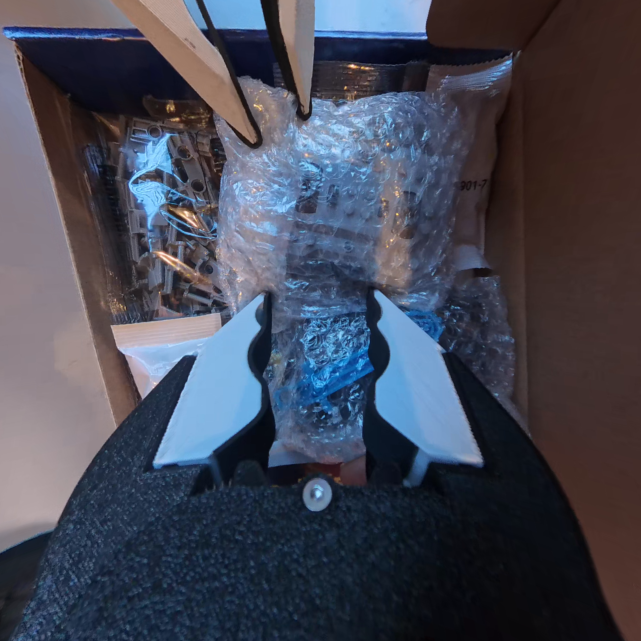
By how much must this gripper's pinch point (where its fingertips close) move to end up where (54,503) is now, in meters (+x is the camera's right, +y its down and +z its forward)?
(-0.172, 0.133, 0.021)

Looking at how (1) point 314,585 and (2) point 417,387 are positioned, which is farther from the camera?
(2) point 417,387

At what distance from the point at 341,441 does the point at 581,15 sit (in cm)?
20.4

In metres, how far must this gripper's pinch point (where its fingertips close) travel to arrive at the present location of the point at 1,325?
0.188

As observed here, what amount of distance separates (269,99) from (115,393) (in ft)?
0.472

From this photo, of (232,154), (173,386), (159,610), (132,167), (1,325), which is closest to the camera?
(159,610)

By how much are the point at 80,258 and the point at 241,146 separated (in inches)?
3.36

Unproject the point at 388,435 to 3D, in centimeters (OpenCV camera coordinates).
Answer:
(1.7, 2.9, 6.9)

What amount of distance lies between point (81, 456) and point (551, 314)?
28.5 centimetres

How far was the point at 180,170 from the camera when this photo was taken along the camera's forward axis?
0.132m

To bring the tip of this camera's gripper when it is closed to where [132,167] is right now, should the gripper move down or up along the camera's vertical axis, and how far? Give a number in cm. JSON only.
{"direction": "up", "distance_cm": 6.0}

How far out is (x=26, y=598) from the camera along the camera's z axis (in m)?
0.157

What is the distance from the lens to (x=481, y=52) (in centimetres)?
13.3

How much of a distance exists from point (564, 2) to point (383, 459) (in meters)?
0.191

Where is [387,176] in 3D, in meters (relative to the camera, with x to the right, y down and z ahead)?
(0.029, -0.062, 0.117)

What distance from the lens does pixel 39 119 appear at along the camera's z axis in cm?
10.8

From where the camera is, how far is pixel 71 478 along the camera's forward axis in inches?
6.84

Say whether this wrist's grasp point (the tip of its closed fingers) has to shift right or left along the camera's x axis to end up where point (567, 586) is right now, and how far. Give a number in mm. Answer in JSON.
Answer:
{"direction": "right", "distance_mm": 40}

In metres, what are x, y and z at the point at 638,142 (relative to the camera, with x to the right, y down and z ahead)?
(0.110, -0.061, 0.093)

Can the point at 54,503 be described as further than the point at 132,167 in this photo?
Yes

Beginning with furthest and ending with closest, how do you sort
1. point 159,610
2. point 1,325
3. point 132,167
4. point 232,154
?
point 1,325, point 132,167, point 232,154, point 159,610

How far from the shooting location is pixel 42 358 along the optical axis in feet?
0.536

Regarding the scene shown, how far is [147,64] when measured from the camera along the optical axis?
114 mm

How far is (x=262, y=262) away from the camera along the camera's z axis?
119 millimetres

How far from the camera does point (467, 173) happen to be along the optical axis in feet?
0.478
